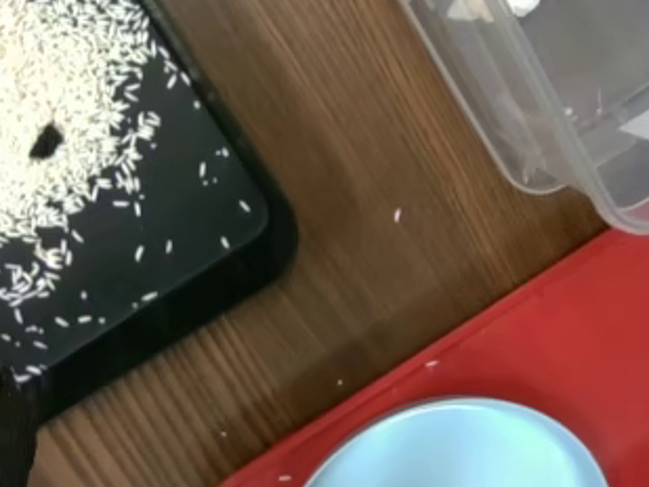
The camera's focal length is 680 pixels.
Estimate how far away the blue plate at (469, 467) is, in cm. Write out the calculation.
Real size ≈ 15.1 cm
Edges: (322, 468), (597, 468)
Apparent size = 597 − 322 = 275 px
Distance = focal length × real size / apparent size = 680 × 15.1 / 275 = 37.3 cm
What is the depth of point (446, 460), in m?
0.36
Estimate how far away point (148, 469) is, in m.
0.33
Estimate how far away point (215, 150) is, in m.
0.31
